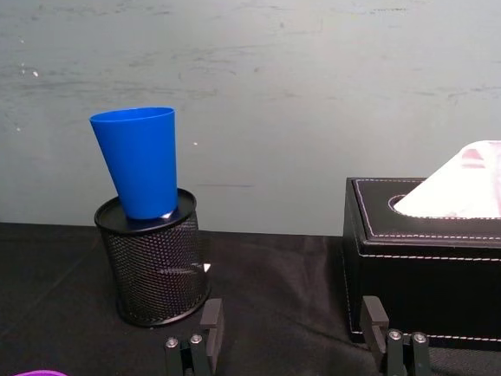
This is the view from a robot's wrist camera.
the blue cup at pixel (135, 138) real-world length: 9.4 cm
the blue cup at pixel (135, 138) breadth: 5.1 cm
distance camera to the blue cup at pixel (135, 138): 24.3 cm
